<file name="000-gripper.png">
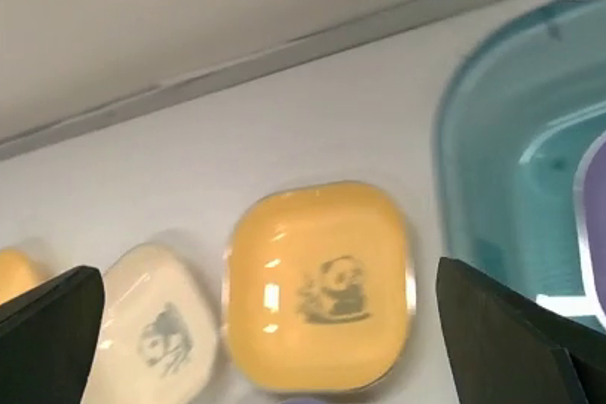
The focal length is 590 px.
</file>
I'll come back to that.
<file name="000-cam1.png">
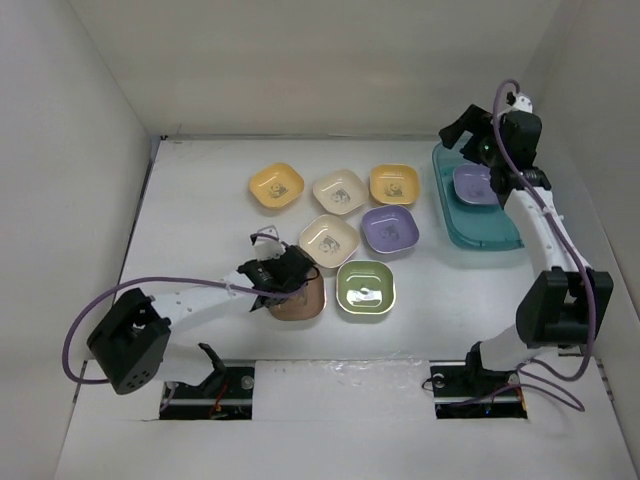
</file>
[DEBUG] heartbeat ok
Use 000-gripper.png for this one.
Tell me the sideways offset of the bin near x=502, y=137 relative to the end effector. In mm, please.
147 millimeters right.
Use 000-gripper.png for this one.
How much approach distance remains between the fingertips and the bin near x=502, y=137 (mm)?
198 millimeters.
